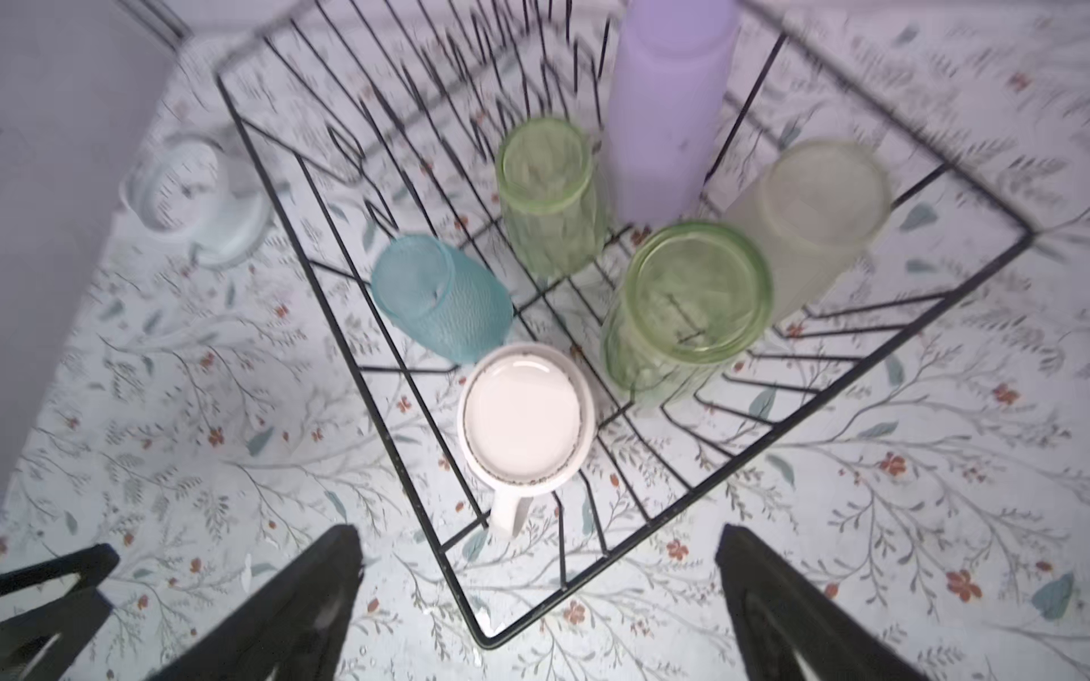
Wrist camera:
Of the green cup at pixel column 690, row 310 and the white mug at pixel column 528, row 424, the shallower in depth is the green cup.
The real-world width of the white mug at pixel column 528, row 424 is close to 8 centimetres.
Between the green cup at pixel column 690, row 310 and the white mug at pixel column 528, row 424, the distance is 11 centimetres.
